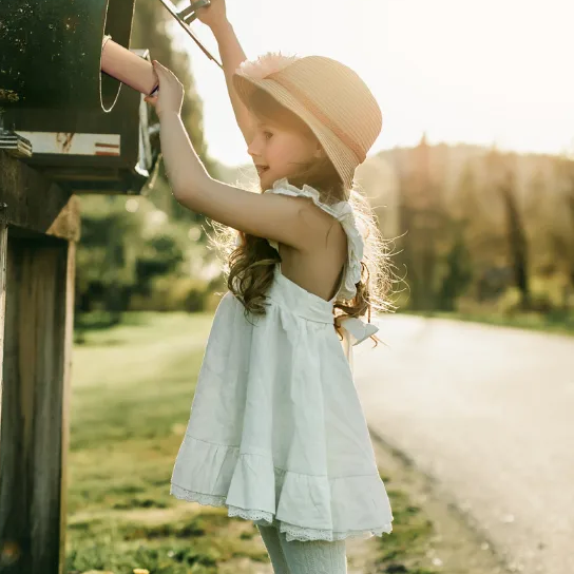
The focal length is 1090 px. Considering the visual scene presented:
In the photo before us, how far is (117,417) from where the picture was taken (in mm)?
11441

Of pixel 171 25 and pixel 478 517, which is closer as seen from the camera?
pixel 478 517

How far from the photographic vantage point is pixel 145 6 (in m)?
18.2

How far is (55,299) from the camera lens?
426 centimetres

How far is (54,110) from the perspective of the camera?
3.13 m

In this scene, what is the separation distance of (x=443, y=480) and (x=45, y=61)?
575 centimetres

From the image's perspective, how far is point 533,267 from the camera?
7254cm

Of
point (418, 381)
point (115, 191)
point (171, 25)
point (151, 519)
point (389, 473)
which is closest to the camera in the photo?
point (115, 191)

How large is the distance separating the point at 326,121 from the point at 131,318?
32.2 meters

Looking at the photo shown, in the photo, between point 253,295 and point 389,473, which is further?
point 389,473

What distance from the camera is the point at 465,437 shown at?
10022 mm

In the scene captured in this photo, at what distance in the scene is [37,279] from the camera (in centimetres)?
426

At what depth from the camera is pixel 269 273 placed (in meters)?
2.91

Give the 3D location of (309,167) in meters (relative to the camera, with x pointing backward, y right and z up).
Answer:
(-2.97, 0.06, 0.32)

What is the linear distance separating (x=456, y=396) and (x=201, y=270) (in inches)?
1270

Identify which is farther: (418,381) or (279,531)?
(418,381)

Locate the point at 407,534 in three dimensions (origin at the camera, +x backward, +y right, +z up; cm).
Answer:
(-614, 68, -140)

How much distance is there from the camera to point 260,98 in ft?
9.65

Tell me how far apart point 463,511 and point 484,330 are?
26.5m

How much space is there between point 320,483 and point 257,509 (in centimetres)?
18

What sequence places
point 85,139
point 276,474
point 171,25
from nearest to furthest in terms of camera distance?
point 276,474
point 85,139
point 171,25

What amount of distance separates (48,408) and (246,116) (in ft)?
5.35

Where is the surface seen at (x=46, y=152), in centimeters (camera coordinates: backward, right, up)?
(-356, -78, 43)
